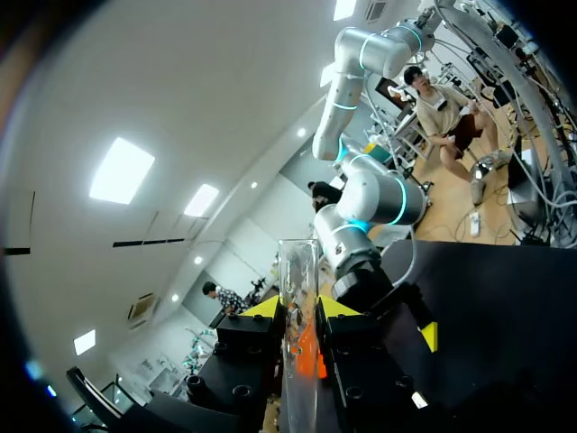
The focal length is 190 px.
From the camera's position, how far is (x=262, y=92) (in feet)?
7.343

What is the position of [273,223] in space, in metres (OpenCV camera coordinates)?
(-0.689, -0.077, 5.352)

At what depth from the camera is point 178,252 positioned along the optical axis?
3334 mm

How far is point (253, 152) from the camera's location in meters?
3.503

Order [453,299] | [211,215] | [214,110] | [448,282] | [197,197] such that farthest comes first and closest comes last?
[211,215] → [197,197] → [214,110] → [448,282] → [453,299]

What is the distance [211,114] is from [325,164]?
13.814 feet

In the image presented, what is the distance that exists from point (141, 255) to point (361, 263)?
3.086 metres

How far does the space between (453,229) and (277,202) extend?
4.604m

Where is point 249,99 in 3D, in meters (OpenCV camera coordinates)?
(-0.667, -1.722, 2.138)

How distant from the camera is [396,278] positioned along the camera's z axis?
0.502 meters

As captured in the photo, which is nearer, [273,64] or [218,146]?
[273,64]

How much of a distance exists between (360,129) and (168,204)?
5774 mm

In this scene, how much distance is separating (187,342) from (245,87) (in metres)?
6.104

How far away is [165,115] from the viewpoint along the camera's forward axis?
1.238 metres

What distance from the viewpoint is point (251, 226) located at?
5.327m

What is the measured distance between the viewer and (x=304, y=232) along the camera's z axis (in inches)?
210.19

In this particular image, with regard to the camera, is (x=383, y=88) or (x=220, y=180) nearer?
(x=220, y=180)

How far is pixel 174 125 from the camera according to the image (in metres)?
1.436

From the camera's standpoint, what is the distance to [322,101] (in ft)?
13.143

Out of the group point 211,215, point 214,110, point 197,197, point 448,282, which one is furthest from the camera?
point 211,215

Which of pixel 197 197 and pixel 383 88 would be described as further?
pixel 383 88

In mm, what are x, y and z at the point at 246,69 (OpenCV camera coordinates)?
(-600, -1823, 1606)

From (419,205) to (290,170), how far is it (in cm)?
543.6
